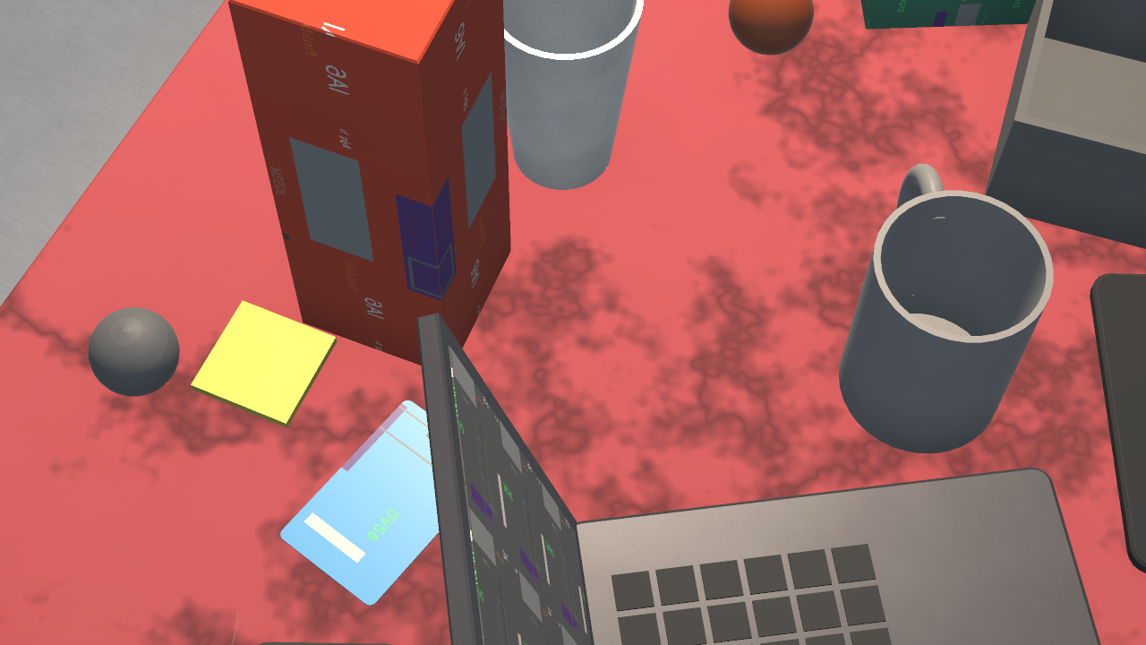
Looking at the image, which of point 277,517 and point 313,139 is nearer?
point 313,139

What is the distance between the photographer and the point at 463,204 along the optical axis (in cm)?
74.3

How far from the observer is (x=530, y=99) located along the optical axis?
2.643 feet

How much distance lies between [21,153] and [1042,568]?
1.462 meters

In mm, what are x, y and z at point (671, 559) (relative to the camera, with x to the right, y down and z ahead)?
(42, 101, 763)

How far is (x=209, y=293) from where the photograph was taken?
84.1 cm

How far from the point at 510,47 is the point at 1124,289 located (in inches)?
12.19

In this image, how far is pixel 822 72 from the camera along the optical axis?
0.911m

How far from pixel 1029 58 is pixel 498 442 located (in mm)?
341

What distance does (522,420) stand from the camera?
80.9cm

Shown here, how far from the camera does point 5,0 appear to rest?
2059 millimetres

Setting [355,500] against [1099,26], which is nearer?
[355,500]

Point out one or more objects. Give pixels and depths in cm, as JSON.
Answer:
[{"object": "tile", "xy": [264, 364], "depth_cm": 81.7}, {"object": "cup", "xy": [566, 88], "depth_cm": 79.0}]

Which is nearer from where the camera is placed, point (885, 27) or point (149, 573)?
point (149, 573)

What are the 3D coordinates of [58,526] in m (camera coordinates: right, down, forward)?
(-0.224, 0.089, 0.780)

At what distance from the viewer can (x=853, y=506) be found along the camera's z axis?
30.59 inches

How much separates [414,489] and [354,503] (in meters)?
0.027

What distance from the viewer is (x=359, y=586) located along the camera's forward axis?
76.7 cm
